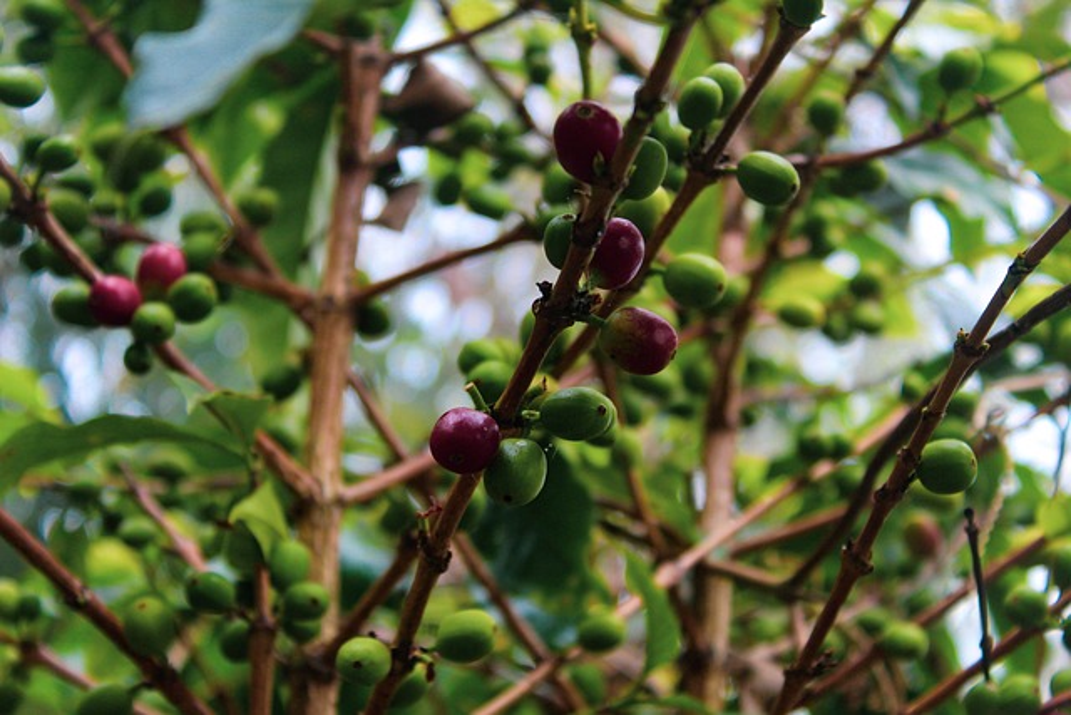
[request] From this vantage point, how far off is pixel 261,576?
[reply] ~43.2 cm
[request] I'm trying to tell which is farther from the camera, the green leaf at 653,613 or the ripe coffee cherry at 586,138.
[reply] the green leaf
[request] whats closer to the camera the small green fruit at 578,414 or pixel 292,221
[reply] the small green fruit at 578,414
